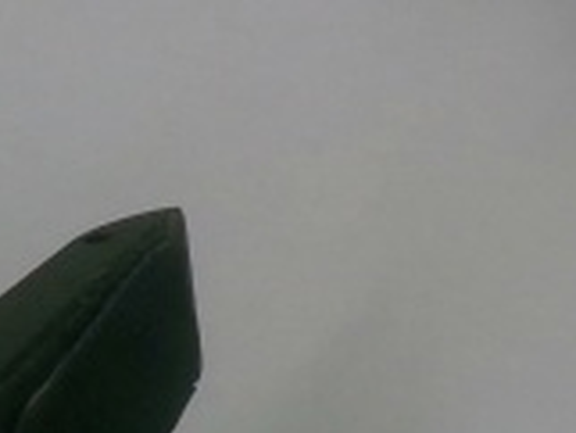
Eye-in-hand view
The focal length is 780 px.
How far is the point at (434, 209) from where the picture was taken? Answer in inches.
9.8
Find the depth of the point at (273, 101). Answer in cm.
27.6
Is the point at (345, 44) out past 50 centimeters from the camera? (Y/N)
N
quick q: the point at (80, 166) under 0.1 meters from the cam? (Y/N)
N
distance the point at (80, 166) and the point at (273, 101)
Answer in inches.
2.7
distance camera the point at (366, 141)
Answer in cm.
26.7
